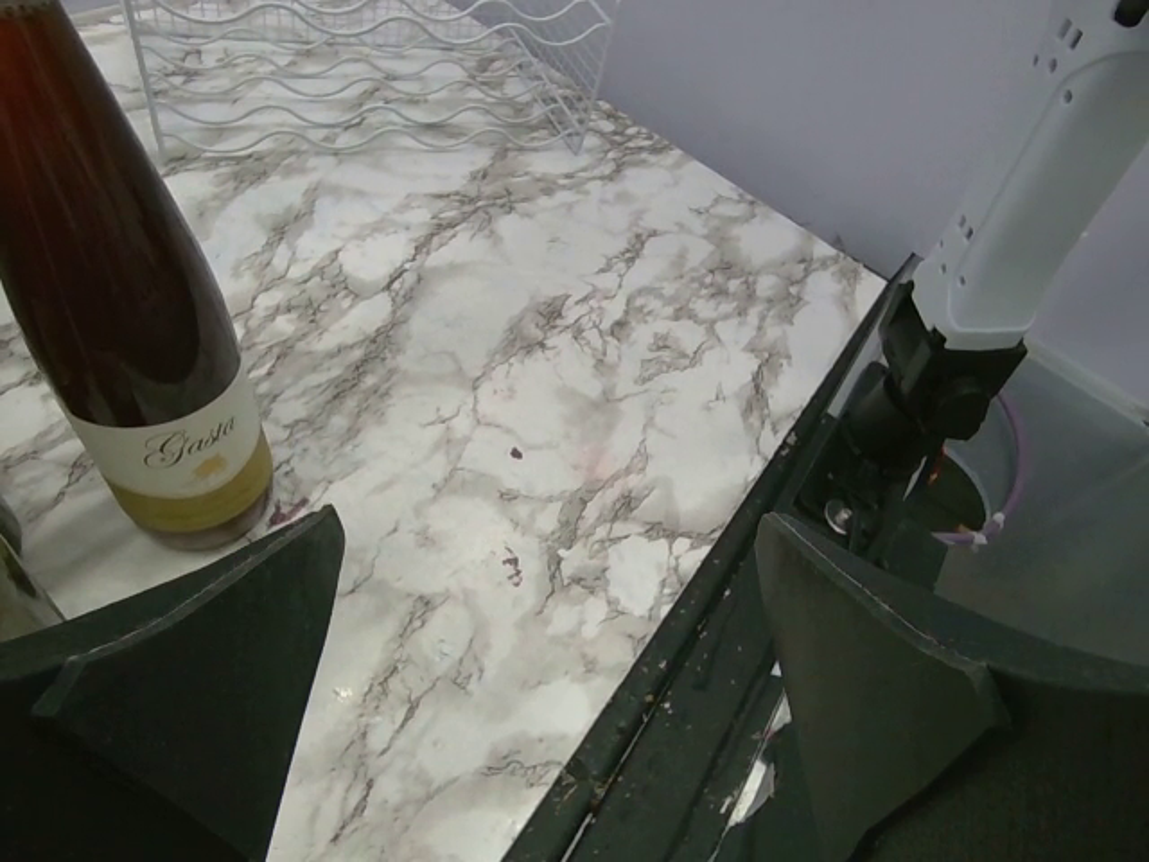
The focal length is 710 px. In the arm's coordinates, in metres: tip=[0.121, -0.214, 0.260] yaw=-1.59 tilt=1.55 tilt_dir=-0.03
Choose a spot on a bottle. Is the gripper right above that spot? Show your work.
Bottle: at (105, 273)
Going straight down, the gripper lands at: (428, 790)
Gap right in the image ≈ -0.143 m
Gap up in the image ≈ 0.113 m
Image right, in the arm's axes = (cos(yaw), sin(yaw)) = (cos(-1.59), sin(-1.59)) = (-0.019, -1.000)
Image up, in the arm's axes = (-sin(yaw), cos(yaw)) = (1.000, -0.019)
Move = gap right × image right + gap up × image up = -0.143 × (-0.019, -1.000) + 0.113 × (1.000, -0.019) = (0.116, 0.141) m
New position = tip + move = (0.121, -0.214) + (0.116, 0.141) = (0.237, -0.073) m
Length of the move = √(0.116² + 0.141²) = 0.183 m
Lined up (within 0.02 m)? 0.183 ≥ 0.02, so no
